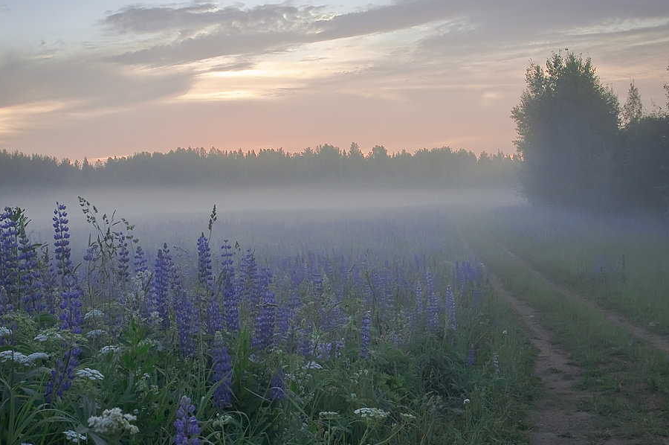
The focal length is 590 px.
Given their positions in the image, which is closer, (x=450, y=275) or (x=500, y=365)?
(x=500, y=365)

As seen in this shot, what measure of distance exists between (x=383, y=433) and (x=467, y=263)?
10.4 m

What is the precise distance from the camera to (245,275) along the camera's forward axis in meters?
7.09

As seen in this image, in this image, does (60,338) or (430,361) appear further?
(430,361)

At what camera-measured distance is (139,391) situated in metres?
4.04

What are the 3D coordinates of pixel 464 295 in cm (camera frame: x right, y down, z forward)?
(273, 154, 1237)

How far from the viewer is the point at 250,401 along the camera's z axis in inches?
180

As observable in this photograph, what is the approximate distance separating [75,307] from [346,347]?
3.63 meters

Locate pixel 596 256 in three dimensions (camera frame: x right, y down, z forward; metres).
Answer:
(8.45, 1.09, 18.77)

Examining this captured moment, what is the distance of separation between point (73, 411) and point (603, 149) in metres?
35.1

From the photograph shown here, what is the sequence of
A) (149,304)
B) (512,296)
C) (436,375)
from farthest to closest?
(512,296) > (436,375) > (149,304)

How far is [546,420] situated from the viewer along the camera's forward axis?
6.99m

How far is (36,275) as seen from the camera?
4.97 metres

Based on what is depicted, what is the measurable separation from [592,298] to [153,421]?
41.8ft

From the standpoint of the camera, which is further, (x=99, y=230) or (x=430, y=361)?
(x=430, y=361)

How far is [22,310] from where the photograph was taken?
4763 millimetres

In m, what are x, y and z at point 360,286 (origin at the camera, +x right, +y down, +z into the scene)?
(0.51, 1.22, 11.27)

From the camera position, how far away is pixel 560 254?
67.4ft

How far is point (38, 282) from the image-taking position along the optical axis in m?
5.09

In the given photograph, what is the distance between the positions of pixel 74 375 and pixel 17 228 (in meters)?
1.50

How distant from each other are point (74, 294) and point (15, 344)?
19.2 inches

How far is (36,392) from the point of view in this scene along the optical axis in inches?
135

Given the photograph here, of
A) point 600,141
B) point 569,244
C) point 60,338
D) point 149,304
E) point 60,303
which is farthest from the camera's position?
point 600,141
